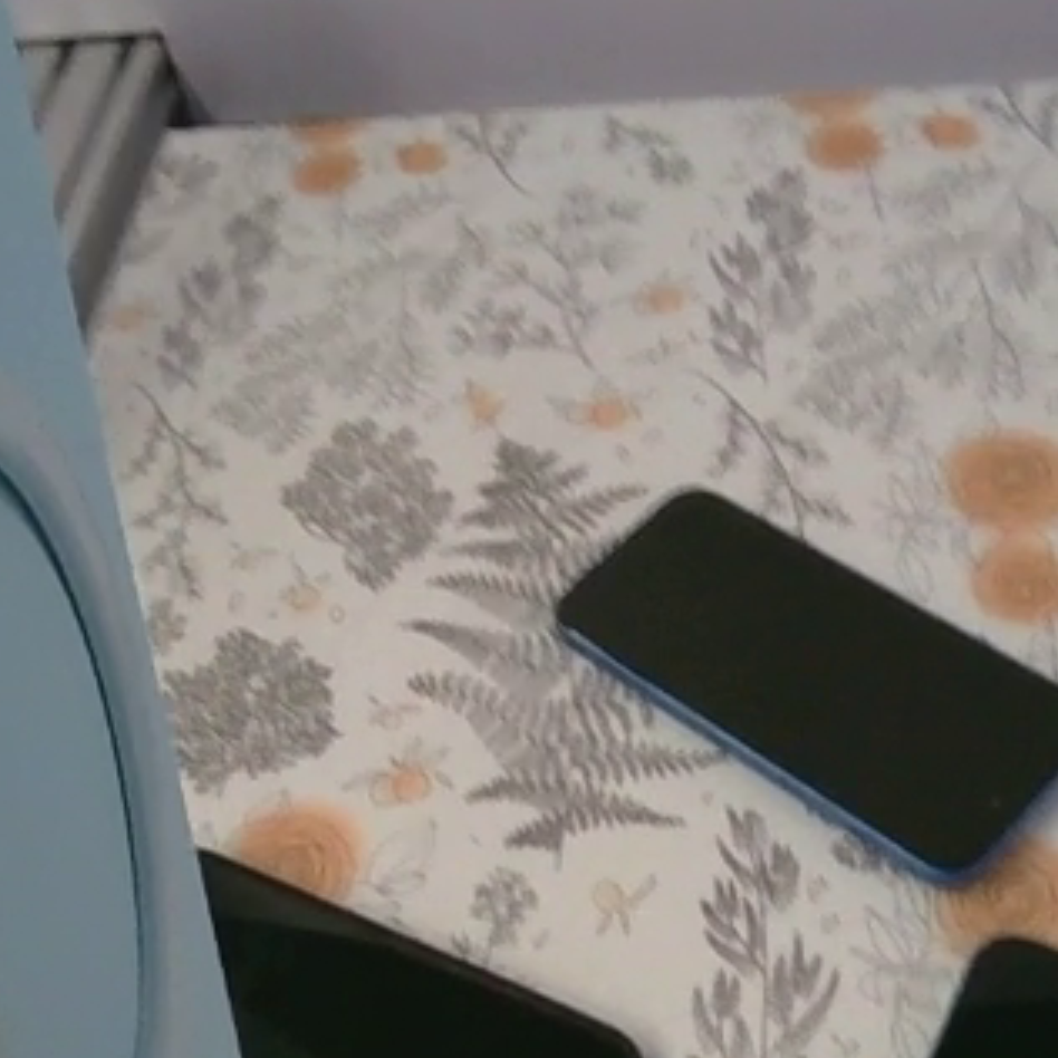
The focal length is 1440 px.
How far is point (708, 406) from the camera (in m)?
0.487
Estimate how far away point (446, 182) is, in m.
0.574
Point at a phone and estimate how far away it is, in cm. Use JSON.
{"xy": [808, 667], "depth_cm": 41.5}
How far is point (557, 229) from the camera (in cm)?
54.9
